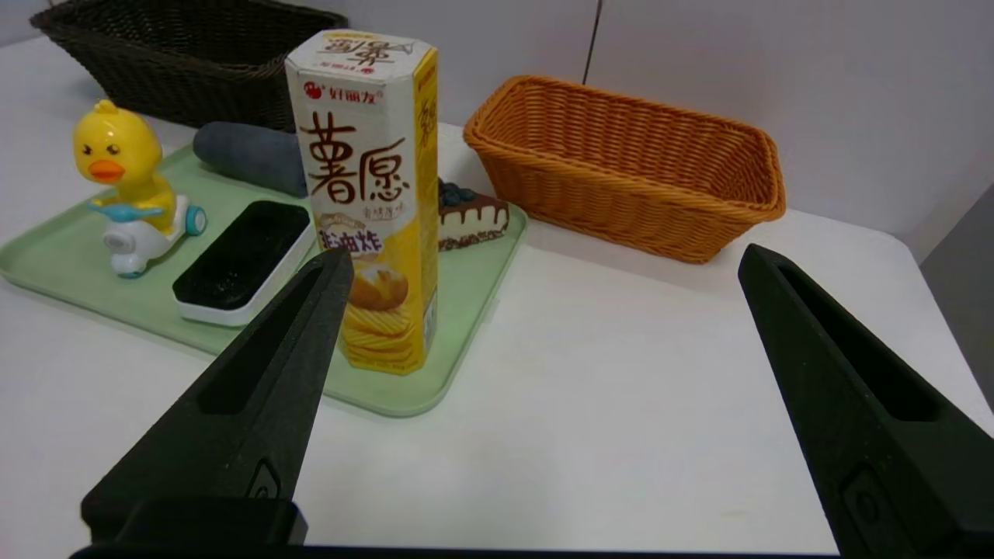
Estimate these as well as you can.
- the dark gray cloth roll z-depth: 48.0 cm
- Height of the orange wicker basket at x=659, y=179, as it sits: 8.8 cm
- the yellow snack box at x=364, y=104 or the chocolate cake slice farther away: the chocolate cake slice
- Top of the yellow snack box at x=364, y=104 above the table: 21.5 cm
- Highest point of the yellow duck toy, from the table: 11.9 cm
